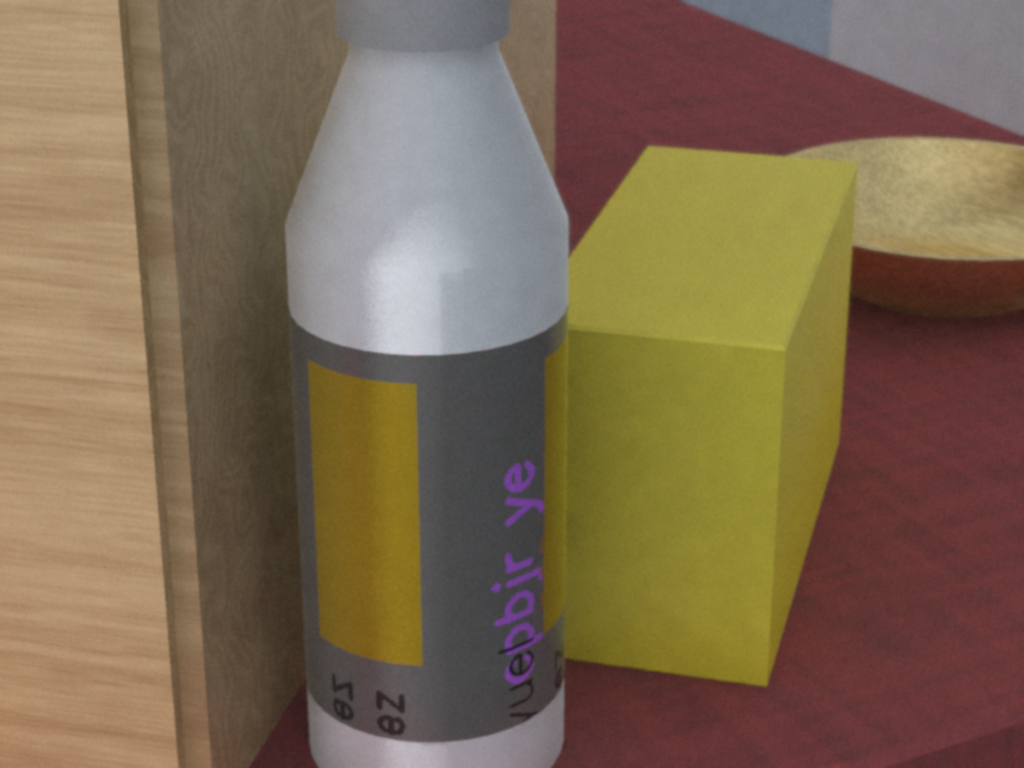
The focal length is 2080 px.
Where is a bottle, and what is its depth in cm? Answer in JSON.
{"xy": [430, 401], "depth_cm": 36.0}
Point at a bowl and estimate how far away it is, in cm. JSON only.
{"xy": [938, 219], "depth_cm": 67.8}
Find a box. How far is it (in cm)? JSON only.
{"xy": [702, 406], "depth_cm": 41.1}
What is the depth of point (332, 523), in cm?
37.7
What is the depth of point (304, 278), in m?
0.362
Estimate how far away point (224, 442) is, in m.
0.376
